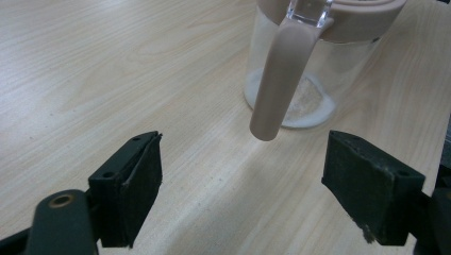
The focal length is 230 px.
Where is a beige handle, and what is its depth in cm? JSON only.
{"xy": [298, 34], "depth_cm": 10.0}
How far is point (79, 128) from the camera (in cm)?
16.6
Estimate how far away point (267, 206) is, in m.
0.141
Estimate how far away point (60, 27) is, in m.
0.244
